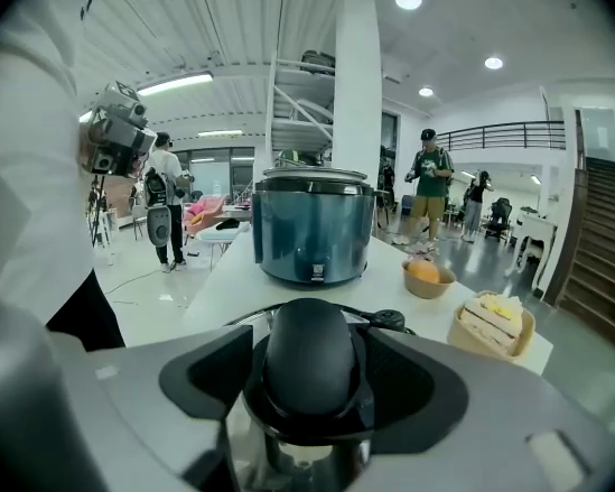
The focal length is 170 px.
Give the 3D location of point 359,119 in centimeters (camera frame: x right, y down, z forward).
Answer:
(31.1, -77.5, 87.0)

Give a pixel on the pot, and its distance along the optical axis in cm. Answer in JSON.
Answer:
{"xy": [314, 232], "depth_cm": 26.4}

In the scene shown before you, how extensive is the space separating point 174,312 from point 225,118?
4.683 meters

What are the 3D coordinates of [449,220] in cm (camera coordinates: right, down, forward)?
(460.3, -84.8, 448.8)

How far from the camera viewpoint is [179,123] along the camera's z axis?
3.394m

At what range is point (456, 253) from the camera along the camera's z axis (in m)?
2.090

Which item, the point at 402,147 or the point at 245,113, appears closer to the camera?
the point at 245,113

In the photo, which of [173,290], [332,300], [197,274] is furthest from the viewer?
[197,274]

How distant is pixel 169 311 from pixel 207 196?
102.97 inches

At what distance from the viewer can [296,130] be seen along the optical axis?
46.72 inches

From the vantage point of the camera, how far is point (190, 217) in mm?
2806

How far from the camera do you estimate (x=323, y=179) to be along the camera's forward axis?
0.244m

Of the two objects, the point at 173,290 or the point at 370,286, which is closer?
the point at 370,286

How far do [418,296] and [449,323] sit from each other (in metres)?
0.086

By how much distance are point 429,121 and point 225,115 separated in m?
7.660

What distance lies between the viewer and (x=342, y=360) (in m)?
0.084

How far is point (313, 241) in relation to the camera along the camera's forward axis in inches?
10.56

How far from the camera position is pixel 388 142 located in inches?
226.40
